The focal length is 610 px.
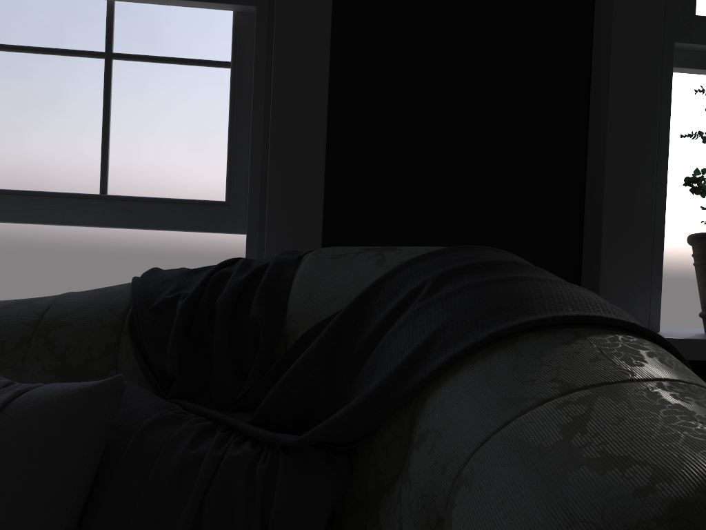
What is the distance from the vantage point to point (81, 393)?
1024mm

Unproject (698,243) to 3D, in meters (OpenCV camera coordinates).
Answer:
(1.16, -0.11, 2.05)

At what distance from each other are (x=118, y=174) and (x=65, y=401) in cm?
114

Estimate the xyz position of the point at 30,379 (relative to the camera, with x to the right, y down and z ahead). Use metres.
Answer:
(-0.70, 0.22, 1.32)

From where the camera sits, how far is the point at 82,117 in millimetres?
1968

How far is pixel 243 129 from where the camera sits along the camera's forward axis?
1994 mm

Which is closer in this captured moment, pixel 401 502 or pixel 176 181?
pixel 401 502

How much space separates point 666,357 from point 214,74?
5.59ft

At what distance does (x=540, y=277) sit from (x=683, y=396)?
337mm

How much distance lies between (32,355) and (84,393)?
41 cm

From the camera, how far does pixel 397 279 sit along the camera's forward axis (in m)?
1.09

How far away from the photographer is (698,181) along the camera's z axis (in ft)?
6.29

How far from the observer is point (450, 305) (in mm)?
919

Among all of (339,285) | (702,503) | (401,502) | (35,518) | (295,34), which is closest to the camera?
(702,503)

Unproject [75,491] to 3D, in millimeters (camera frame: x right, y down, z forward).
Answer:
(-462, 356, 1017)

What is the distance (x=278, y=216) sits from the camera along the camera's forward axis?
1928mm

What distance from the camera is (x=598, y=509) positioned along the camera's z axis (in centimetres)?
48

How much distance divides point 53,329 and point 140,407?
39cm

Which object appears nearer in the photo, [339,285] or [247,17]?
[339,285]

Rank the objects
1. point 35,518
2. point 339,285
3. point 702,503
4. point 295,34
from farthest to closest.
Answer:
1. point 295,34
2. point 339,285
3. point 35,518
4. point 702,503

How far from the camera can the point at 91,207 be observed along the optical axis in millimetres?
1950

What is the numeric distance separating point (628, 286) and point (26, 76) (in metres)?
2.08

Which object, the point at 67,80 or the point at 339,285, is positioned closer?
the point at 339,285
